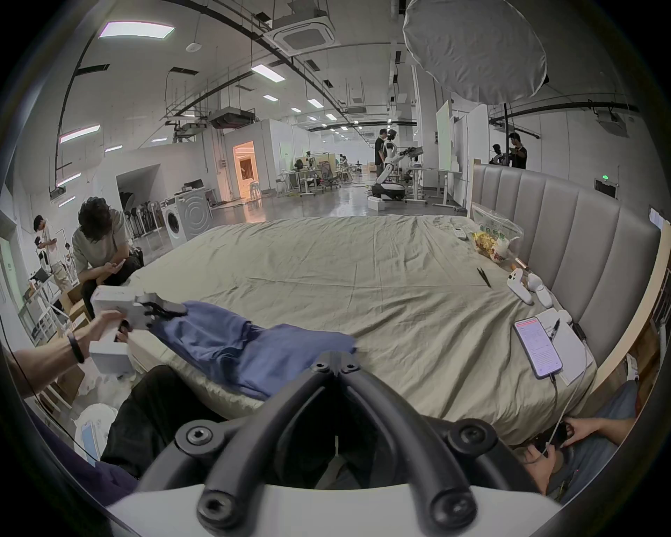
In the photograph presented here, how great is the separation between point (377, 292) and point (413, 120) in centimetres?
785.5

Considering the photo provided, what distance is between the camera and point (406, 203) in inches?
143.48

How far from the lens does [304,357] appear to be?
28.9 cm

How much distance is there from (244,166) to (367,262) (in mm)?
8160

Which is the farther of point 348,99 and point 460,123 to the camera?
point 348,99

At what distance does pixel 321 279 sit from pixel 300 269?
100 mm

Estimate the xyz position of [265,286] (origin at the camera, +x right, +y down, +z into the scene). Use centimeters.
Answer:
(-21.4, 5.5, 58.1)

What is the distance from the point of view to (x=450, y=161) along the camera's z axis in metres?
3.015

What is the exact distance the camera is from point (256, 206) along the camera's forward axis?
5.200 m

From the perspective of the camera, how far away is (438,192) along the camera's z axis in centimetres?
424.3

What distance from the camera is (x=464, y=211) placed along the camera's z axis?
299.2 cm

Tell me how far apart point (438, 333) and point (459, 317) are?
0.260ft

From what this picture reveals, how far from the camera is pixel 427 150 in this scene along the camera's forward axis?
4.539m

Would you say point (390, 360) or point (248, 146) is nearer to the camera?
point (390, 360)

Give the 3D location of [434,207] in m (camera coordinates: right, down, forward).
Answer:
(1.877, -1.173, 3.374)

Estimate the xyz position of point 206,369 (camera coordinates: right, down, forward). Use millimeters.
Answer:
(-241, 188, 288)

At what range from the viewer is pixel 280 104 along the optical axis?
586.5 cm

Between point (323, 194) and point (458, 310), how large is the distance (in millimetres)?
5501

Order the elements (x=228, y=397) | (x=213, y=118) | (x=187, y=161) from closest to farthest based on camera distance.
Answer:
1. (x=228, y=397)
2. (x=213, y=118)
3. (x=187, y=161)

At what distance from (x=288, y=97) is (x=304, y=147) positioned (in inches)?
89.30

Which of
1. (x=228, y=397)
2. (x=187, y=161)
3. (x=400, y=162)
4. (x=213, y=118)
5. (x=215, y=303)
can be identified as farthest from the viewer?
(x=187, y=161)

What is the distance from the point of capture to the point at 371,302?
1.597ft

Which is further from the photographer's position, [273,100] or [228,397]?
[273,100]
